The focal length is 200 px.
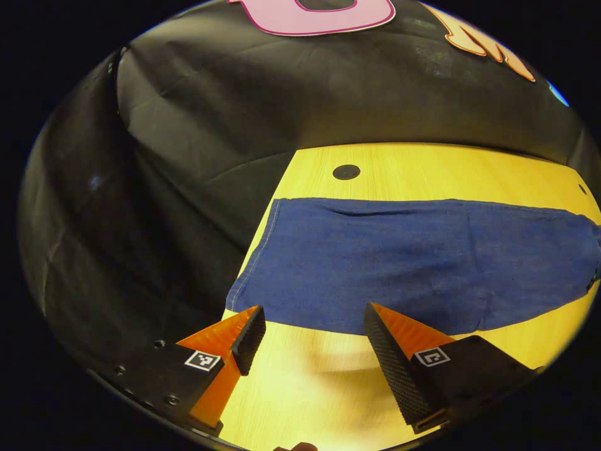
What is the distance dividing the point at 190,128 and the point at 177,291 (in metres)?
0.405

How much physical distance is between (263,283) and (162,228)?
0.330 m

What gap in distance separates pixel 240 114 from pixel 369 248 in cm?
34.9

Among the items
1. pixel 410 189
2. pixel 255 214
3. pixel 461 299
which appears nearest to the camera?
pixel 461 299

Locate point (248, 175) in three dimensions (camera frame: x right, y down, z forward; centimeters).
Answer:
(-12.0, -13.0, 43.9)

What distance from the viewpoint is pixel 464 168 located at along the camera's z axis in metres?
0.255

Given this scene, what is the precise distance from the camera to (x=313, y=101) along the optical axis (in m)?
0.293

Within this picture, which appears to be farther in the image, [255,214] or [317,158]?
[255,214]

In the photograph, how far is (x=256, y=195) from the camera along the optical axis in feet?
1.576

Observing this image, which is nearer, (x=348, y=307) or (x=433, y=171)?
(x=348, y=307)

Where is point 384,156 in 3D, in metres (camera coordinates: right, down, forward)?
(0.152, -0.144, 0.324)

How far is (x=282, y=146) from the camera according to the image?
39.3 centimetres

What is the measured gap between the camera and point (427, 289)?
0.145m

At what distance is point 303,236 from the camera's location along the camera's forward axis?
22.2cm

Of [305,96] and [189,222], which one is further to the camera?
[189,222]

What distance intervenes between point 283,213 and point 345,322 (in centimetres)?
16.3

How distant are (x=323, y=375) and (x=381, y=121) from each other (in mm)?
439

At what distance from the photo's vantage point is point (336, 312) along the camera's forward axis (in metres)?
0.157

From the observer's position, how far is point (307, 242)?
8.52 inches

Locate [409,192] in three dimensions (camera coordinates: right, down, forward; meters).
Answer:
(0.151, -0.053, 0.247)

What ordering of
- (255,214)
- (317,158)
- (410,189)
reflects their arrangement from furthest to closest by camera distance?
(255,214)
(317,158)
(410,189)

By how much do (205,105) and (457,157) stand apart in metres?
0.502

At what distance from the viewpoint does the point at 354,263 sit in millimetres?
186
